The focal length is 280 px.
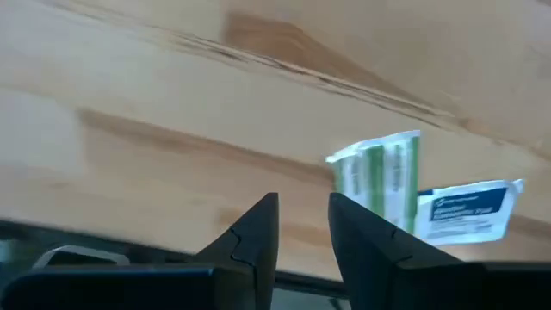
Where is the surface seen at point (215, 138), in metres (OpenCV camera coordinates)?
(-0.030, -0.008, 0.130)

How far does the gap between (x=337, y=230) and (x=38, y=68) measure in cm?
13.1

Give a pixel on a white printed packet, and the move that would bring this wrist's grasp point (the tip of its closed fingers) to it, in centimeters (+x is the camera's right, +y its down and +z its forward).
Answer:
[466, 211], offset (9.8, 1.5, 5.3)

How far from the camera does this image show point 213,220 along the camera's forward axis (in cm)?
16.6

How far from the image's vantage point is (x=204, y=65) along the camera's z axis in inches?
4.27

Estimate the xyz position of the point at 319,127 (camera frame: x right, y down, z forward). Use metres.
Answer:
(0.018, -0.012, 0.126)

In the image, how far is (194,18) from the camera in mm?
98

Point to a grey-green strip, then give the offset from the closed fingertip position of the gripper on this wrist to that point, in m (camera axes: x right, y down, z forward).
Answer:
[378,186], offset (0.041, -0.002, 0.039)

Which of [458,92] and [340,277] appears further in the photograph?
[340,277]

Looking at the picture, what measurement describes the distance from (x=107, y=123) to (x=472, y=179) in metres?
0.18

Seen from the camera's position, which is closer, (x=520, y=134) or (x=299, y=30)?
(x=299, y=30)

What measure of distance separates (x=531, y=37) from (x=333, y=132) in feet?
0.26

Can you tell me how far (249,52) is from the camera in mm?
105

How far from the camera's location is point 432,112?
0.401 ft

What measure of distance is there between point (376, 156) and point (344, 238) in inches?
2.48

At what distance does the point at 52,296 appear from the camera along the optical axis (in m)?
0.04

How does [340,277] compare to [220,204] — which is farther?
[340,277]

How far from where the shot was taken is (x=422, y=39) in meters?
0.10

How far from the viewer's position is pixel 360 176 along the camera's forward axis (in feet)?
0.47
